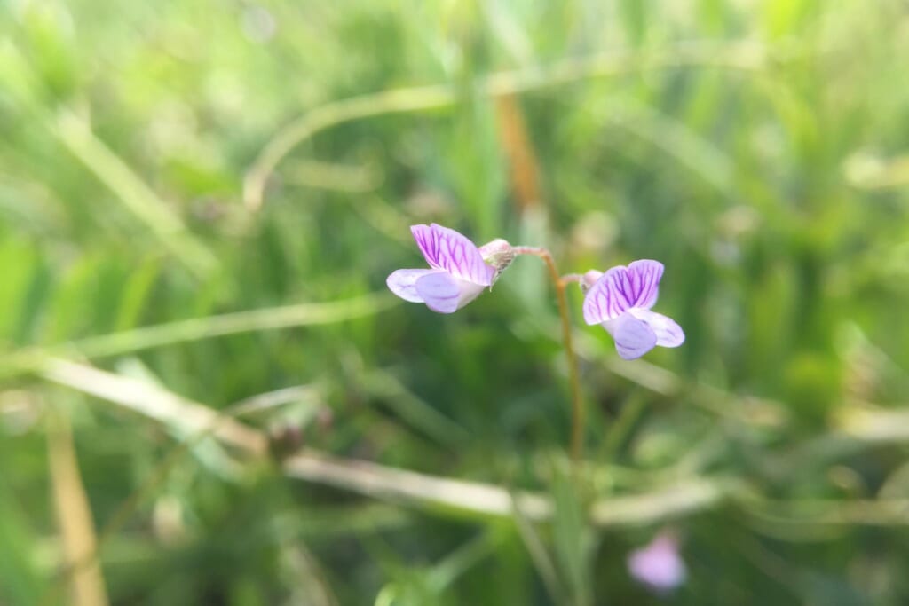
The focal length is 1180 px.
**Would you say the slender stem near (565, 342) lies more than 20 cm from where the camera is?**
no

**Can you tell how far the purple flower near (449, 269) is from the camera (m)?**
about 0.109 m

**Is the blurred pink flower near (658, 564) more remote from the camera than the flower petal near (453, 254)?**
yes

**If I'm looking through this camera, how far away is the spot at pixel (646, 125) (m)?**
about 0.211 m

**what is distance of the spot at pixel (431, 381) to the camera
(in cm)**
about 18.4 cm

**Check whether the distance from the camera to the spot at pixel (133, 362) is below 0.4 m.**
yes

